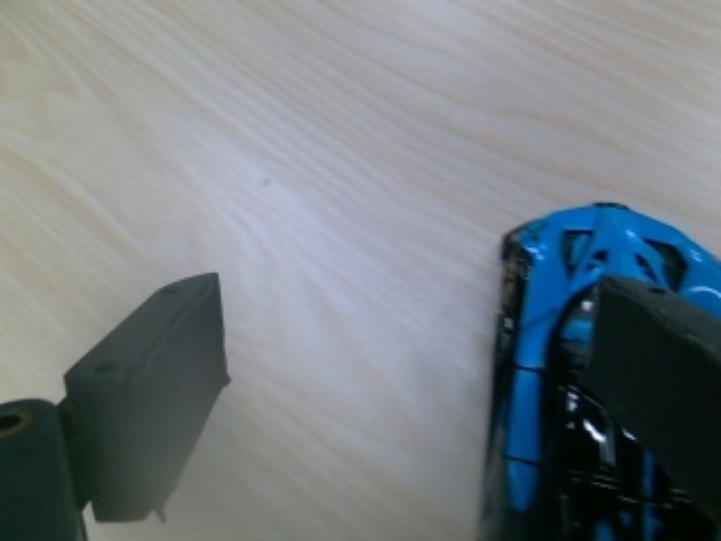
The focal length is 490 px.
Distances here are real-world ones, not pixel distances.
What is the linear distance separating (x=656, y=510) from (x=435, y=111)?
15.7 cm

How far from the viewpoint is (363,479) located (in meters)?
0.154

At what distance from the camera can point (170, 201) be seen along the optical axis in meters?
0.197

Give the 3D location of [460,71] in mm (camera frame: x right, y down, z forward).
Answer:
(43, -86, 209)

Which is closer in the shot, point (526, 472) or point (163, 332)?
point (163, 332)

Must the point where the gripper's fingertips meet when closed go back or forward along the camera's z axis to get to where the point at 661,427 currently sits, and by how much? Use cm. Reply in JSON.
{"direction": "back", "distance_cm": 3.6}

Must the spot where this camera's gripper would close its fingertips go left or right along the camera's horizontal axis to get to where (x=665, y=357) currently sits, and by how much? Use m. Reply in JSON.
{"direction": "right", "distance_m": 0.038}

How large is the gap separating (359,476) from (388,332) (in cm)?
4.7

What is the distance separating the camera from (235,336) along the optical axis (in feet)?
0.570

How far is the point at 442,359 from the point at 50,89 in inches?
8.40

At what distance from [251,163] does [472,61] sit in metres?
0.104

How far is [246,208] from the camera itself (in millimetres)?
193

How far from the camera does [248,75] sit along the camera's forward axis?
0.218m

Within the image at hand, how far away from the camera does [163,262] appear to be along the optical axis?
18.7cm

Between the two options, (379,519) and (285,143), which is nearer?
(379,519)

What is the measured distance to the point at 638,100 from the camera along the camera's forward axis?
197 mm

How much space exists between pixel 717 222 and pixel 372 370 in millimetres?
136

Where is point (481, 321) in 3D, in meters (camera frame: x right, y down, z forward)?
(0.042, 0.017, 0.169)

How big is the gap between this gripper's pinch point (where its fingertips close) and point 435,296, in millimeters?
64

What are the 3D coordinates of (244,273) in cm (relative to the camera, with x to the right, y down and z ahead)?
(-4.3, 0.1, 18.3)

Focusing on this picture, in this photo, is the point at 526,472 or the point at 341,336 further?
the point at 341,336

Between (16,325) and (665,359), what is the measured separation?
8.10 inches

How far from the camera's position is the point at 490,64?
8.24 inches

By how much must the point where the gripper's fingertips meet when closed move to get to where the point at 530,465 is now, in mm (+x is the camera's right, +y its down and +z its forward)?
(35, 45, 16)

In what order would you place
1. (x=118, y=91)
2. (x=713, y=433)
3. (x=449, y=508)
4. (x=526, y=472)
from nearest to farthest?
(x=713, y=433)
(x=526, y=472)
(x=449, y=508)
(x=118, y=91)

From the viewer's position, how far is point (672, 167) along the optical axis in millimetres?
184

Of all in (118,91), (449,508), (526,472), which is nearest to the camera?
(526,472)
